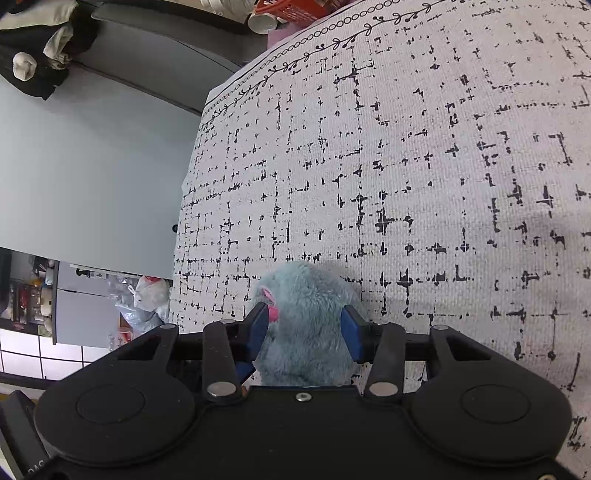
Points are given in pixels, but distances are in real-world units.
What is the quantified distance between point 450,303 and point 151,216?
1.34 metres

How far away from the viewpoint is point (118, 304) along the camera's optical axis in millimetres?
1288

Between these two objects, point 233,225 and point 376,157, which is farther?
point 233,225

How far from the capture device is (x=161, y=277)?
124.1 centimetres

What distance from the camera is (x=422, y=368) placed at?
0.472ft

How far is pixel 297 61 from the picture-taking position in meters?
0.28

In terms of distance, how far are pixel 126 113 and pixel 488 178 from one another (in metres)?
1.47

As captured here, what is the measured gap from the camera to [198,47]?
42.4 centimetres

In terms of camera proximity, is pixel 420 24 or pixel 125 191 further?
pixel 125 191

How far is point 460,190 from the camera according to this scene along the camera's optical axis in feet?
0.50

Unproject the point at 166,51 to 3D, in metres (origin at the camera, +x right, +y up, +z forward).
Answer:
(-0.570, 0.801, 0.836)

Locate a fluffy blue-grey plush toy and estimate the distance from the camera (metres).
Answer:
(307, 325), 0.142 metres

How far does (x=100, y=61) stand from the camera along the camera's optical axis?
809mm

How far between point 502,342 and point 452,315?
37 mm

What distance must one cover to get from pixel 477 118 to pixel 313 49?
213mm

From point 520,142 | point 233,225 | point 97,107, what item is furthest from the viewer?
point 97,107

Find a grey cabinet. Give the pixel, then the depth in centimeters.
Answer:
(92, 177), 95.7 centimeters

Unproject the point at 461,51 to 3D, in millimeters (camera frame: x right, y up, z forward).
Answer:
(125, 152, 151)

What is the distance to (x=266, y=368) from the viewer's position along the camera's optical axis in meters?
0.15
